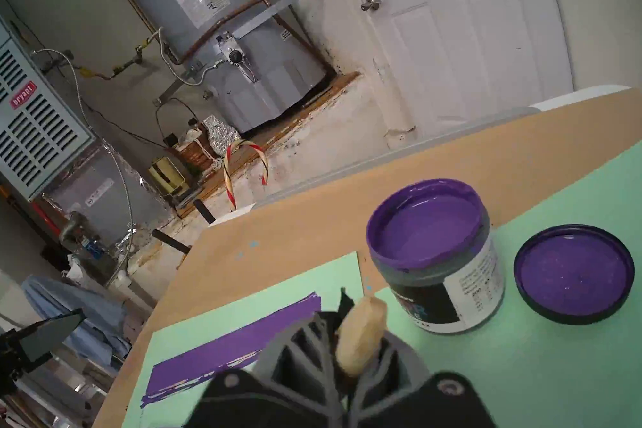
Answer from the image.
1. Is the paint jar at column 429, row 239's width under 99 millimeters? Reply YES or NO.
YES
